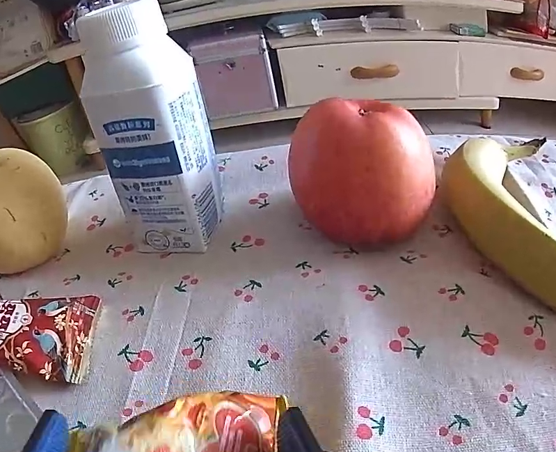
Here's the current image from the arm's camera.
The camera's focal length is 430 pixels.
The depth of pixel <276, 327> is 185 millimeters.
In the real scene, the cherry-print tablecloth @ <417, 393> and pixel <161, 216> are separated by 152 millimeters, point to point.
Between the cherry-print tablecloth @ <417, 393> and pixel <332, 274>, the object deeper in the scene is pixel <332, 274>.
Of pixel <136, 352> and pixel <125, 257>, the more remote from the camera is pixel <125, 257>.
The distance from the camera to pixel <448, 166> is 236 millimeters.
